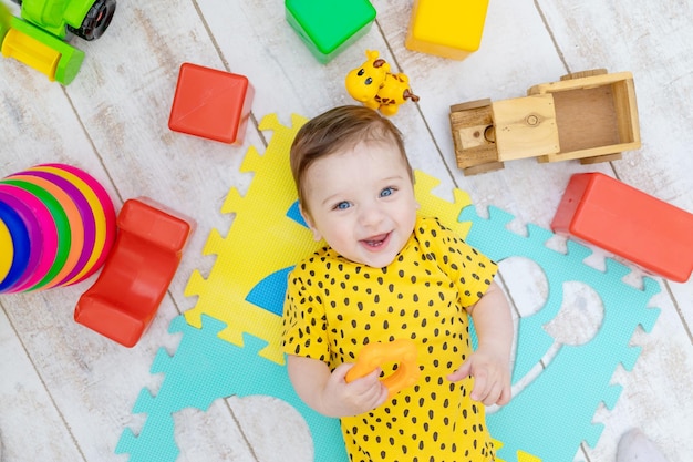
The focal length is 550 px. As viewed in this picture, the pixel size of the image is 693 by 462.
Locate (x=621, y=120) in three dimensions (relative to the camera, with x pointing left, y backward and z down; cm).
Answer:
(-47, -95, -19)

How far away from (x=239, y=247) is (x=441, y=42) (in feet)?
1.64

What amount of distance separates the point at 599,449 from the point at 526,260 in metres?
0.38

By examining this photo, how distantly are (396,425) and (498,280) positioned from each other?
1.08 ft

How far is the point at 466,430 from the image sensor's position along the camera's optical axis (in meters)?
0.88

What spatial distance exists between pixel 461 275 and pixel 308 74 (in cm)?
45

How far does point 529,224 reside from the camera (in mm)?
1013

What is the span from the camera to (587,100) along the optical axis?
0.96 m

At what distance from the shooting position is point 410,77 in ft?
3.28

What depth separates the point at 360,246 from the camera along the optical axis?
2.66ft

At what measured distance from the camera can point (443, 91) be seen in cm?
100

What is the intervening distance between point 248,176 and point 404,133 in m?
0.29

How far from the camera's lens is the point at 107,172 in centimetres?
100

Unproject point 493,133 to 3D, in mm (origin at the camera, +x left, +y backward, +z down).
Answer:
(-255, -958, -169)

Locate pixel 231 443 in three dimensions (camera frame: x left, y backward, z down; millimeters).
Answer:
(212, -1019, 393)

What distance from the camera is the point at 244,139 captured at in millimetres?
1002

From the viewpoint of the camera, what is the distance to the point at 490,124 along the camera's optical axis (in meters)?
0.97

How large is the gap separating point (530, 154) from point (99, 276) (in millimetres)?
771
